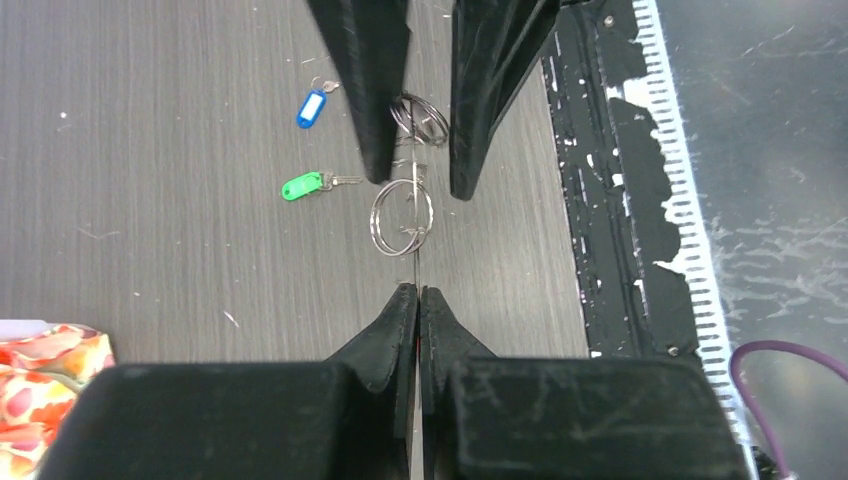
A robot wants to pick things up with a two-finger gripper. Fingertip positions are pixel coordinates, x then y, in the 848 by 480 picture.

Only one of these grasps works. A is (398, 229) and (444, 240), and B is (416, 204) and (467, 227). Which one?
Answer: A

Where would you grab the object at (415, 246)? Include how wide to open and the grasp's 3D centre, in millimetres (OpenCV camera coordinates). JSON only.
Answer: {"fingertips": [[402, 221], [442, 234]], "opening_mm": 45, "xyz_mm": [-1, -16, 457]}

